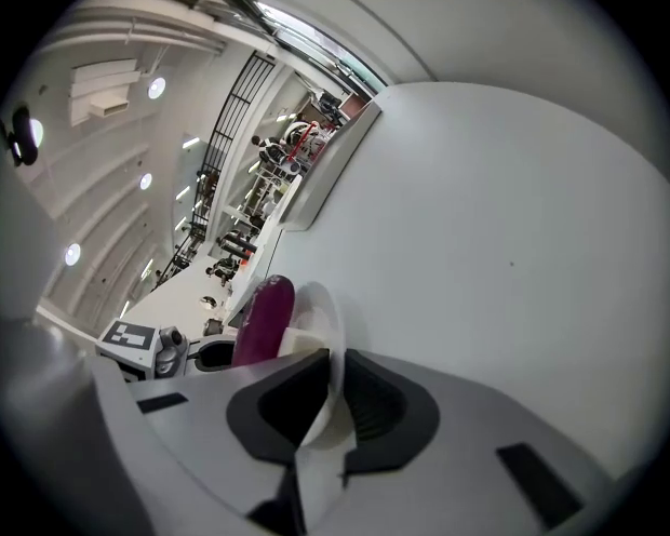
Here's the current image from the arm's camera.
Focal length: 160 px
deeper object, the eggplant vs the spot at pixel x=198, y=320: spot at pixel x=198, y=320
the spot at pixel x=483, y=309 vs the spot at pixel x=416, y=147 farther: spot at pixel x=416, y=147
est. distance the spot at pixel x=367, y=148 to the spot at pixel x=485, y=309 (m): 0.326
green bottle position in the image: Not visible.
